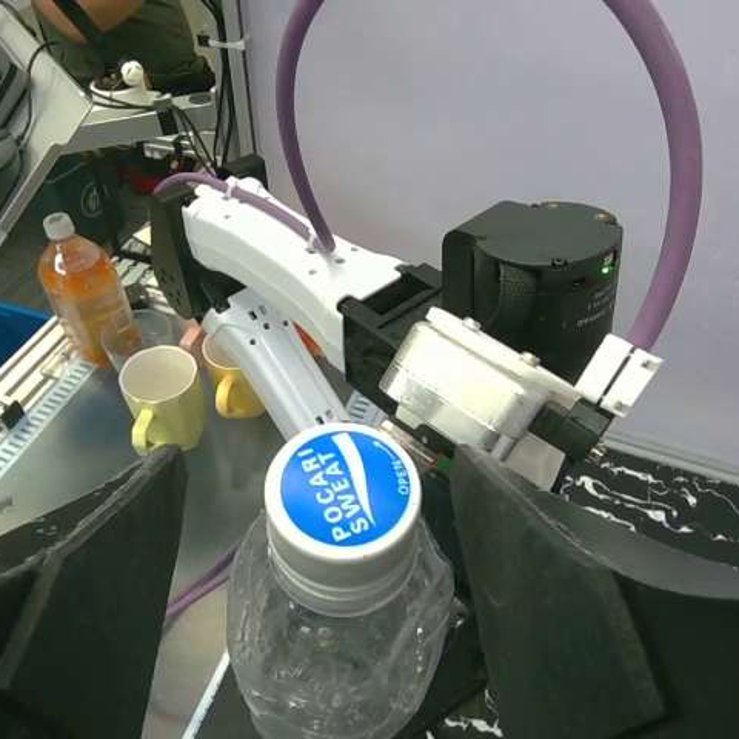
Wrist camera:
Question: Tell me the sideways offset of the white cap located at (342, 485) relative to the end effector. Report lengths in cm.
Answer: Right 0.6 cm

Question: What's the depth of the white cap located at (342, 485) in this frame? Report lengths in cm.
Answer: 11.2 cm

